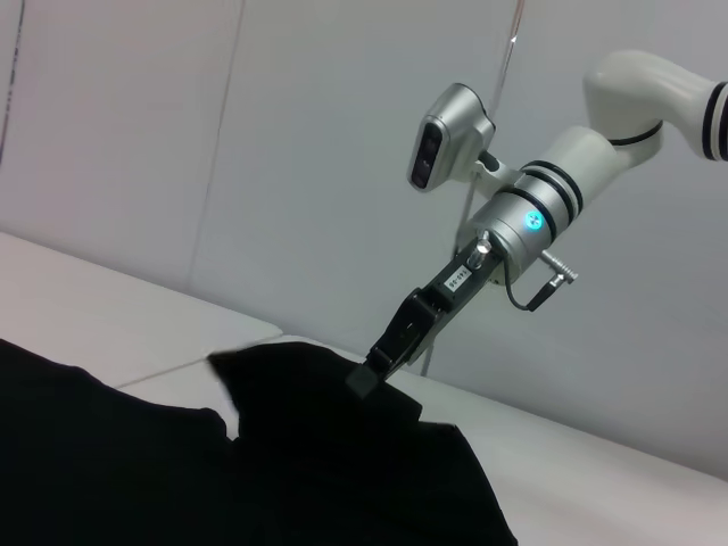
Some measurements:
sensor-to-surface at column 265, row 179 distance ... 937 mm
the surface at column 636, row 231 range from camera ... 777 mm
depth of the surface at column 173, row 24 ... 959 mm
farther item, the surface at column 59, row 286 vs the surface at column 717, row 29 ... the surface at column 59, row 286
